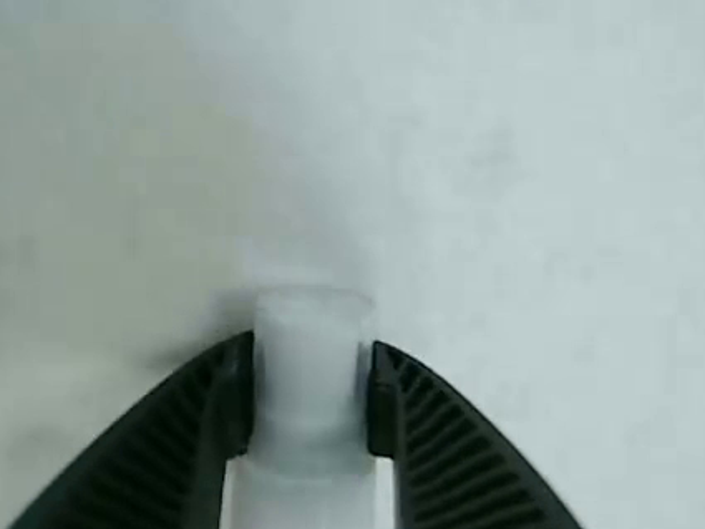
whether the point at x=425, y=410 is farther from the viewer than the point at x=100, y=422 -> No.
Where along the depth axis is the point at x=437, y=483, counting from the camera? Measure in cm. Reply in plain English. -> I'd estimate 10.0 cm.
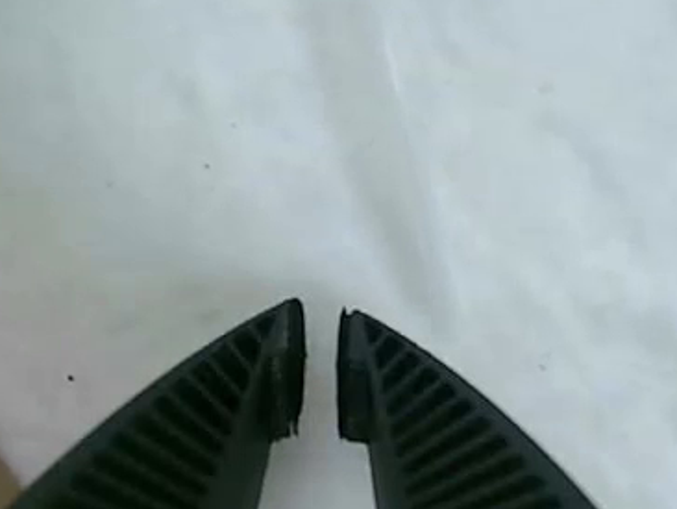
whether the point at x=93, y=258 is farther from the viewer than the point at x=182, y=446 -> Yes.
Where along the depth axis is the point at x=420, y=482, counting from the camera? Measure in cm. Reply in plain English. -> I'd estimate 9.9 cm.
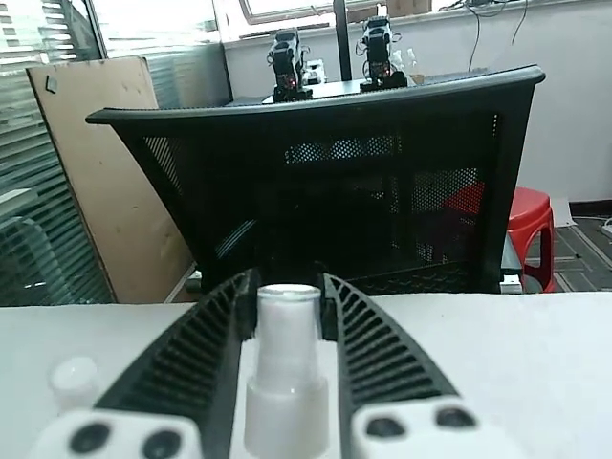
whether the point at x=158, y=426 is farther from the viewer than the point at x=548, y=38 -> No.
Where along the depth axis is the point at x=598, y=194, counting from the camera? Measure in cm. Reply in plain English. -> I'd estimate 183.8 cm.
